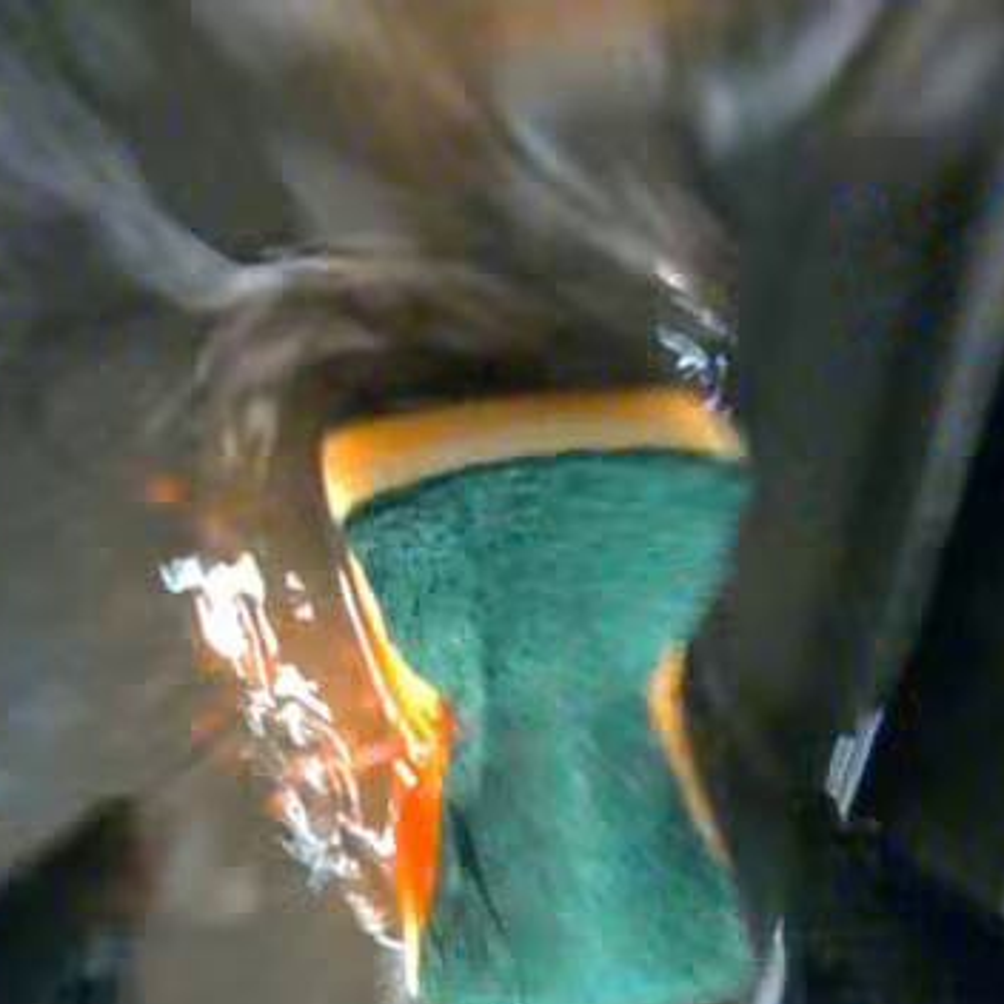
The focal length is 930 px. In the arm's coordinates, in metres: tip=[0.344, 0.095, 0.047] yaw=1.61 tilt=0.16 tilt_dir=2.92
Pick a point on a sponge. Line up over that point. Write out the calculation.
Sponge: at (549, 711)
Where the gripper would land: (455, 717)
Error right in the picture ≈ 0.013 m
Error up in the picture ≈ -0.001 m
Picture right, in the arm's axes = (cos(yaw), sin(yaw)) = (cos(1.61), sin(1.61)) = (-0.039, 0.999)
Picture up, in the arm's axes = (-sin(yaw), cos(yaw)) = (-0.999, -0.039)
Move = error right * picture right + error up * picture up = 0.013 * (-0.039, 0.999) + (-0.001) * (-0.999, -0.039) = (0.000, 0.013) m
Goal = tip + move = (0.344, 0.095) + (0.000, 0.013) = (0.344, 0.108) m
Length of the move = sqrt(0.000^2 + 0.013^2) = 0.013 m
Lined up already (within 0.02 m)? 0.013 < 0.02, so yes
